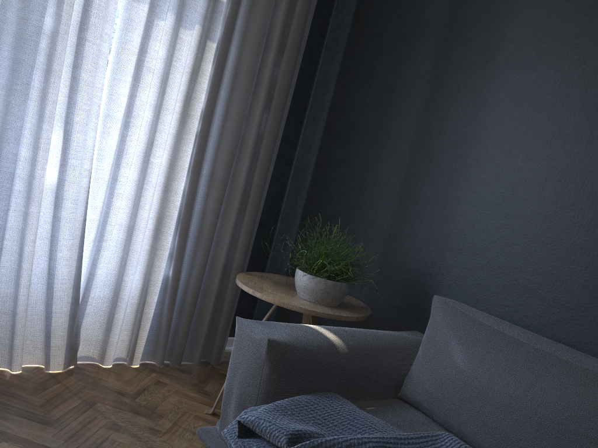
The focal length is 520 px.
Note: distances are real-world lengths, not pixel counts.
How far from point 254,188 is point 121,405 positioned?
1198 millimetres

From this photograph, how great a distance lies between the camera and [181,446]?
6.30 feet

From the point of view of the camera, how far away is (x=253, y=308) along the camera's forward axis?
3.12m

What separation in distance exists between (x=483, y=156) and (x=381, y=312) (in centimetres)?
82

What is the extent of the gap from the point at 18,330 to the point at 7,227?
1.39 feet

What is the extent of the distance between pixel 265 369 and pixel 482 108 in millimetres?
1373

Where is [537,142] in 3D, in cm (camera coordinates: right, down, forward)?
(88, -33, 191)

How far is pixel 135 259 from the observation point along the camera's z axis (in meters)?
2.39

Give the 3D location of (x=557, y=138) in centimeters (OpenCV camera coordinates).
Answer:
(92, -33, 185)

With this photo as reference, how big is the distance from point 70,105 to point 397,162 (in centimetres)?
143

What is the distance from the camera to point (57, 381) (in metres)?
2.16

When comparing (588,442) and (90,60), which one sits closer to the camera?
(588,442)

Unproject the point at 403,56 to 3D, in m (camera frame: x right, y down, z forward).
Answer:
(0.50, -0.85, 2.49)

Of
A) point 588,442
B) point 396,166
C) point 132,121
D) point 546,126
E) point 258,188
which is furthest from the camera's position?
point 258,188

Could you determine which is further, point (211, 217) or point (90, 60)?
point (211, 217)

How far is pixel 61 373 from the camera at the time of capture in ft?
7.37

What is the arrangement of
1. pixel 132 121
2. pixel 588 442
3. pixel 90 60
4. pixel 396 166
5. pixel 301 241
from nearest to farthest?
pixel 588 442 < pixel 90 60 < pixel 132 121 < pixel 396 166 < pixel 301 241

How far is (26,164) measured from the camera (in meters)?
2.04

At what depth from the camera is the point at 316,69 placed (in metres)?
3.00

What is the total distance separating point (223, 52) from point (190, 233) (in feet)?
2.86

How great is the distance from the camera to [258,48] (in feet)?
8.23

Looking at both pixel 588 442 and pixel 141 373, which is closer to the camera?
pixel 588 442

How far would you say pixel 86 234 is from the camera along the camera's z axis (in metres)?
2.27
